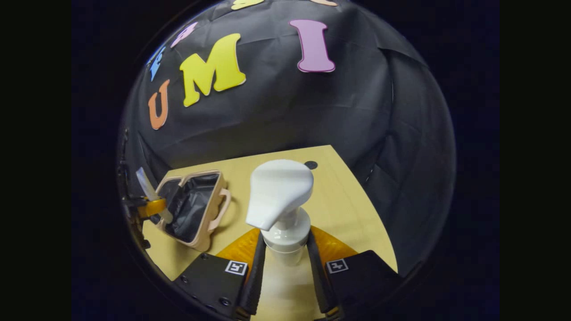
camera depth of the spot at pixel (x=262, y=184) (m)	0.078
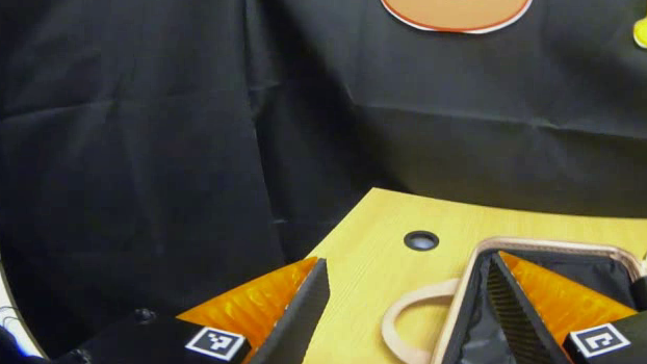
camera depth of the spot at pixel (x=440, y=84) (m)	0.492
